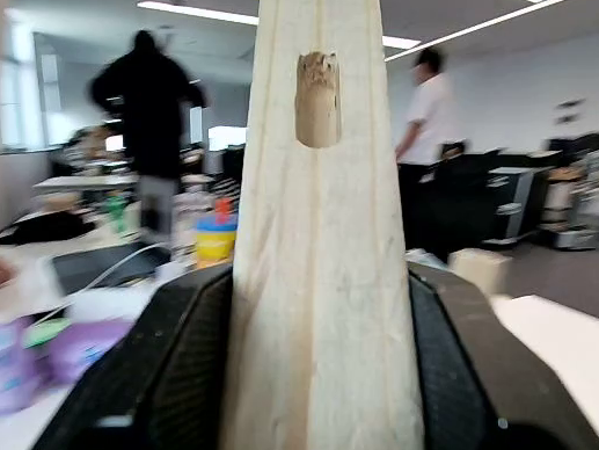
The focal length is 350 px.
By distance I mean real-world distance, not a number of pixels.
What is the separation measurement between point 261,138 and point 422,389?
71 millimetres

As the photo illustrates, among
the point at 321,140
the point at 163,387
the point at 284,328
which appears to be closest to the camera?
the point at 163,387

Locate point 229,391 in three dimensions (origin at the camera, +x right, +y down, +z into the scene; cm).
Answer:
(-1.4, 3.3, 6.9)

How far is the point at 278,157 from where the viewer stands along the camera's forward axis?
0.09 m

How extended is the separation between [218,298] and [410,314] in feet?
0.13

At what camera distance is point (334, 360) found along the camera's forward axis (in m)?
0.07

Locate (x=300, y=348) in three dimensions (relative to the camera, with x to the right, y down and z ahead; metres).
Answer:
(0.000, 0.026, 0.072)

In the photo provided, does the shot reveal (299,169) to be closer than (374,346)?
No

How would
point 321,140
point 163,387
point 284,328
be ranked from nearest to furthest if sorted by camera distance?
point 163,387 < point 284,328 < point 321,140

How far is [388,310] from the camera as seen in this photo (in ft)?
0.24

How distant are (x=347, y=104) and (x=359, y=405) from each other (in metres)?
0.08

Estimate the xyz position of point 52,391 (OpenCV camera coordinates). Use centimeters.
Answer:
(-33.7, 22.8, 48.3)

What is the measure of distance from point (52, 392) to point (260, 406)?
56.2 centimetres

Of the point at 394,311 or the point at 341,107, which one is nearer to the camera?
the point at 394,311

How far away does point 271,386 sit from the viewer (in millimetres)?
69

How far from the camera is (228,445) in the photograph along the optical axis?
2.56 inches

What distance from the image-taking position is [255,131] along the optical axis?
9.7 centimetres

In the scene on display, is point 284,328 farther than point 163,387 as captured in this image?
Yes

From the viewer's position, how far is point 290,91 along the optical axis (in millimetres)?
102

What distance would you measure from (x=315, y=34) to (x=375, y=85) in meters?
0.03

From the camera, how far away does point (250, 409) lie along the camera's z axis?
6.7 centimetres

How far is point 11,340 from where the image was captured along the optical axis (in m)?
0.43
